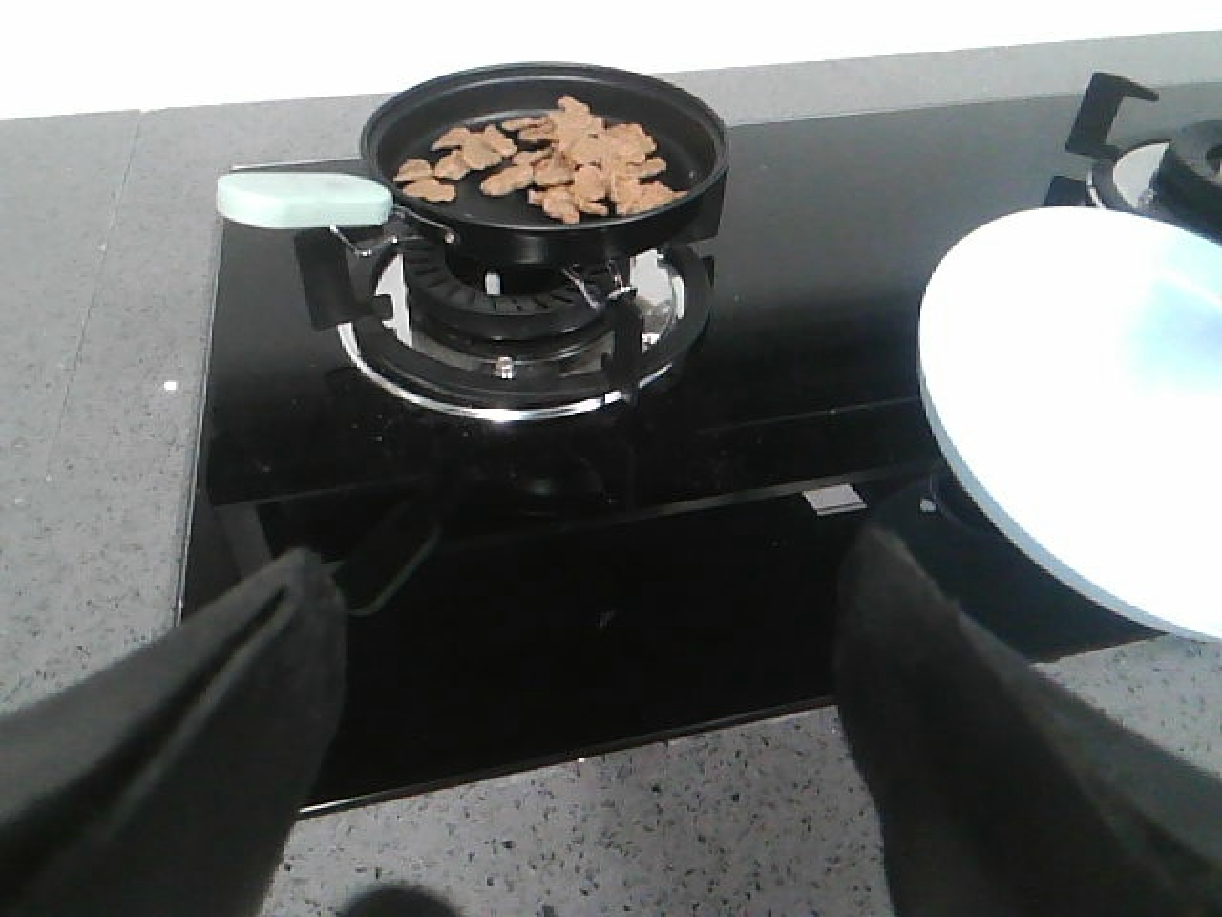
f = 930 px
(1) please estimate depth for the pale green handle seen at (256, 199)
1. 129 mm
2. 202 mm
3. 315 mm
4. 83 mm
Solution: 3
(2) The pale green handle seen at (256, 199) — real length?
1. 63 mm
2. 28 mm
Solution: 1
